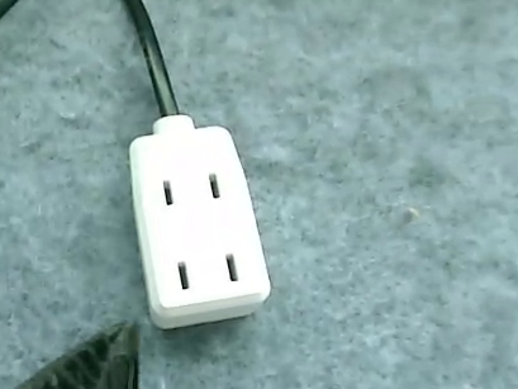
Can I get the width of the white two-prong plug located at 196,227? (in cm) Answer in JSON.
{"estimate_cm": 2.9}
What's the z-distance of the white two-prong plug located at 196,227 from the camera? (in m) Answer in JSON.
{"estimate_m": 0.142}
